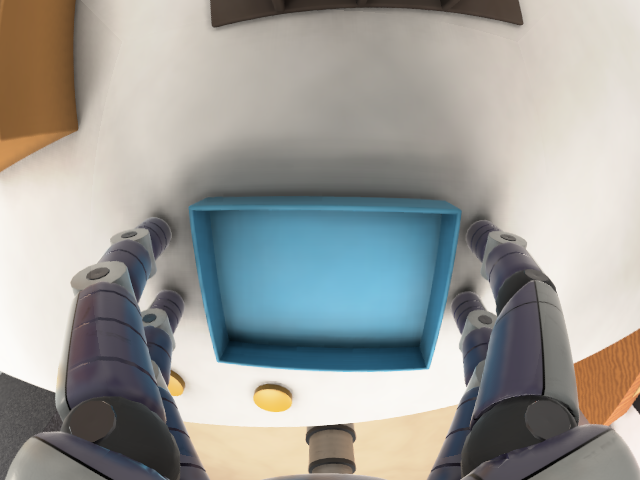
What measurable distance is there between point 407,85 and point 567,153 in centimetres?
15.2

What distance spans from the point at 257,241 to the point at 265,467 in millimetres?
2149

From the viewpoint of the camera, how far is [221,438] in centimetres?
145.4

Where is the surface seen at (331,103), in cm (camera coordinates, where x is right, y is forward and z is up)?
(0.7, 16.7, 8.4)

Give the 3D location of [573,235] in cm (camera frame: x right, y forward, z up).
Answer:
(23.4, 19.9, 0.4)

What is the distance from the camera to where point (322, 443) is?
768mm

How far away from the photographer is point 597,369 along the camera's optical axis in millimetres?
945

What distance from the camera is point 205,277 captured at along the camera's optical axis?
0.596ft

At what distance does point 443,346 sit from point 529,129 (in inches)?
7.73

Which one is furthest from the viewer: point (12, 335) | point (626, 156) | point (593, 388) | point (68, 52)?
point (593, 388)

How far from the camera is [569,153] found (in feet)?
0.57

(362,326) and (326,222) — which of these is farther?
(362,326)

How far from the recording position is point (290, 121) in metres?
0.17

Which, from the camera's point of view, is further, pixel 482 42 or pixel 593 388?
pixel 593 388

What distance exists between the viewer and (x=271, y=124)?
0.17 meters

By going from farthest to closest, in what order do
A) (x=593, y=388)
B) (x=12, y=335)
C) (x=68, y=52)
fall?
(x=593, y=388) > (x=12, y=335) > (x=68, y=52)

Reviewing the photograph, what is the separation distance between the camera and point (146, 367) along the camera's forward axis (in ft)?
0.22

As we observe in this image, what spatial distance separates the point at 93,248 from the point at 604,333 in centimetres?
60.1

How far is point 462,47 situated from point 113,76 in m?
0.25

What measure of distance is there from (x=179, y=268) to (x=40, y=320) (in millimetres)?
251

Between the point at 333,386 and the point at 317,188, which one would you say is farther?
the point at 333,386

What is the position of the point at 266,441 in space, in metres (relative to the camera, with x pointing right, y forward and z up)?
(-0.321, 1.448, -1.208)

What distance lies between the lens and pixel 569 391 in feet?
0.15
